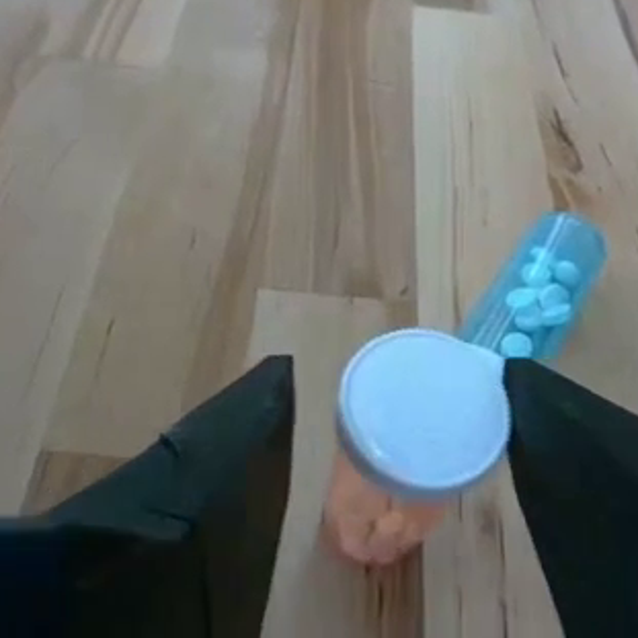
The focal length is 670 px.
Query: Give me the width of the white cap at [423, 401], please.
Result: 2.6cm.
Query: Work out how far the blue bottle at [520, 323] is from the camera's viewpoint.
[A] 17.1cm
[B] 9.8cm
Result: [A]
